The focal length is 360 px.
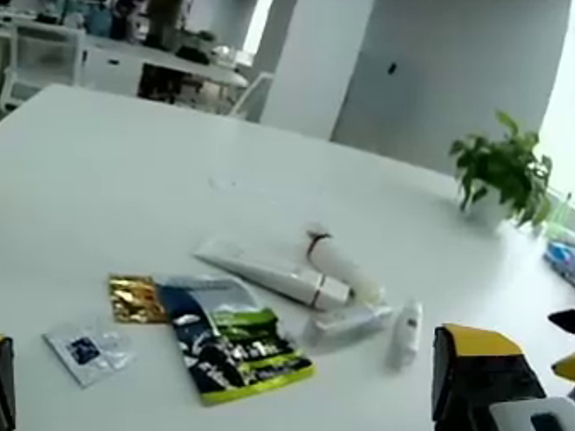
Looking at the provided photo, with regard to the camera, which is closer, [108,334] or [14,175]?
[108,334]

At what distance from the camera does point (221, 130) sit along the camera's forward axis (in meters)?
1.022

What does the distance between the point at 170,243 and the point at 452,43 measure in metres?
3.242

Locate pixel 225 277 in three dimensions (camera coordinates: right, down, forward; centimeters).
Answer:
(-7.1, 7.4, 41.8)

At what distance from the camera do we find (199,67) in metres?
2.670

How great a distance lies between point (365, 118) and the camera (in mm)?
3747

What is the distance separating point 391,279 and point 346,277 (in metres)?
0.129

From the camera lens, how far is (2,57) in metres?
1.812

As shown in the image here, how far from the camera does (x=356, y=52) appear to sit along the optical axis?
9.726 ft

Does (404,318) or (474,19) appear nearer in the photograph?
(404,318)

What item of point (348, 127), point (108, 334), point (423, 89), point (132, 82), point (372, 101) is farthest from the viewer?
point (348, 127)

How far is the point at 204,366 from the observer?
0.288 m

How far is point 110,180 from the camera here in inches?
20.48

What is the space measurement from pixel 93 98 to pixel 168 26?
120.04 inches

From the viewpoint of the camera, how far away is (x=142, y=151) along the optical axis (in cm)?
67.9

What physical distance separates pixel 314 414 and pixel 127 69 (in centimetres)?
238.7

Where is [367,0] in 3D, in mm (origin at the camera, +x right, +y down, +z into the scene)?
(780, -1841, 2746)
